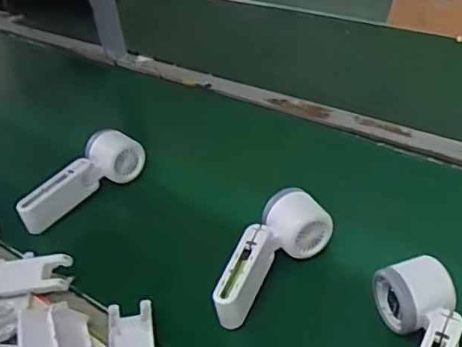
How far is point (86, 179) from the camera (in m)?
0.733
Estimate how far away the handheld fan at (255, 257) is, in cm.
59.5
